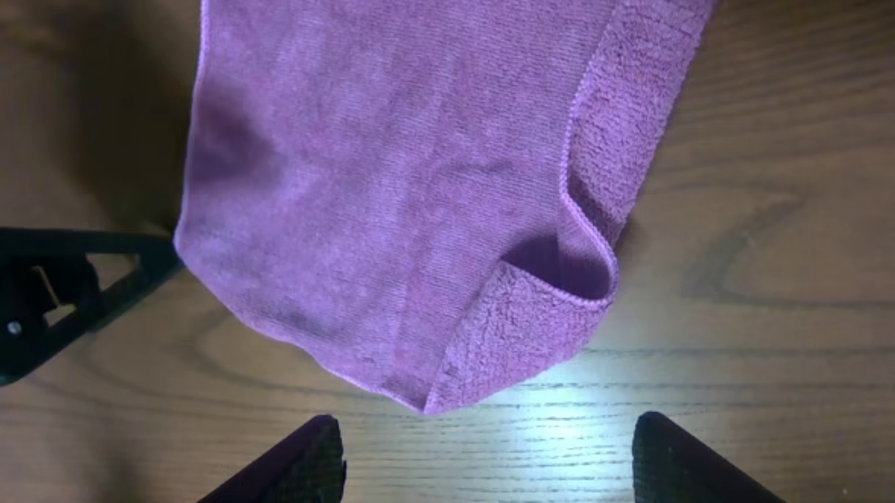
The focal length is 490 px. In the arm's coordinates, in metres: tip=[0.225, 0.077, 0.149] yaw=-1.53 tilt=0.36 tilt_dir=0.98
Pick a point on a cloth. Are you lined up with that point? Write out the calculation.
Cloth: at (427, 131)
Going straight down, the gripper lands at: (568, 291)
Gap right in the picture: about -0.080 m
Gap up in the picture: about 0.069 m
Picture right, in the arm's axes = (cos(yaw), sin(yaw)) = (cos(-1.53), sin(-1.53)) = (0.041, -0.999)
Picture up, in the arm's axes = (-sin(yaw), cos(yaw)) = (0.999, 0.041)
Move = gap right * picture right + gap up * picture up = -0.080 * (0.041, -0.999) + 0.069 * (0.999, 0.041) = (0.066, 0.083) m
New position = tip + move = (0.225, 0.077) + (0.066, 0.083) = (0.291, 0.160) m
Distance to move = sqrt(0.066^2 + 0.083^2) = 0.106 m
Lined up (within 0.02 m)? 0.106 >= 0.02, so no
